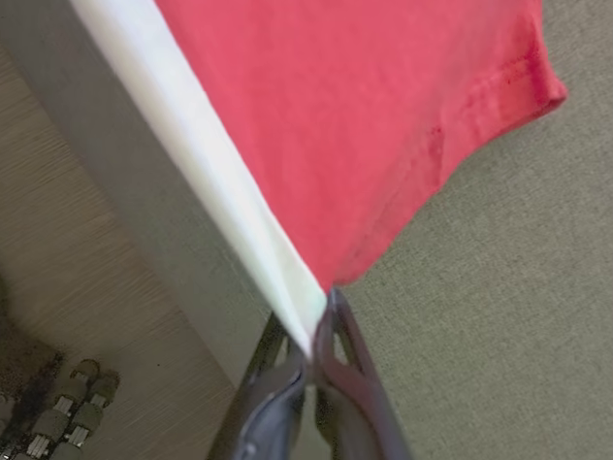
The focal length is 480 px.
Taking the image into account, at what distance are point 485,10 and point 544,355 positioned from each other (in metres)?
0.136

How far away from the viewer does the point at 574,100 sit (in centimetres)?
18.8

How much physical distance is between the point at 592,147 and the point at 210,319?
16.8 cm

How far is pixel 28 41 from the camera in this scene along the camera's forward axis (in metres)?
0.170

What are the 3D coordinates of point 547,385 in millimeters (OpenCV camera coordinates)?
(99, 64, 197)

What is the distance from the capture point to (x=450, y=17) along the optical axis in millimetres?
157

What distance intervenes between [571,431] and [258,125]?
0.181m

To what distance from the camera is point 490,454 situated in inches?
7.69

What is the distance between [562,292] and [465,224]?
0.052 m

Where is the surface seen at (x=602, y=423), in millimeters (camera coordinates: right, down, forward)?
(127, 83, 205)

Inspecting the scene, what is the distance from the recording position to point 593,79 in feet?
0.622

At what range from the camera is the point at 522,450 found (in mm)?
198

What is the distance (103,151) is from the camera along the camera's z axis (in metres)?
0.179

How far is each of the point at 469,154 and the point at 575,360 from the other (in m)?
0.098

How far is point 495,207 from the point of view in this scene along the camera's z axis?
0.609 ft

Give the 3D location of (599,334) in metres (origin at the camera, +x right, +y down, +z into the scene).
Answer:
(0.123, 0.044, 0.201)

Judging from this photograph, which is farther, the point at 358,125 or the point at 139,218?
the point at 139,218

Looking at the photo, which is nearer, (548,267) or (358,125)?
(358,125)

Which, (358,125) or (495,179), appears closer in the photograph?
(358,125)

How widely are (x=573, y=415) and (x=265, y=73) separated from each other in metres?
0.186

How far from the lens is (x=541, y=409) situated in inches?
7.79
